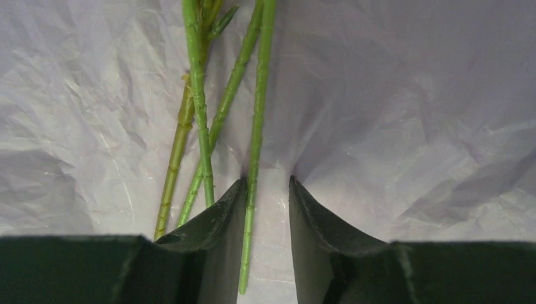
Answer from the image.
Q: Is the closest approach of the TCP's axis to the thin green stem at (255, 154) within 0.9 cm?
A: no
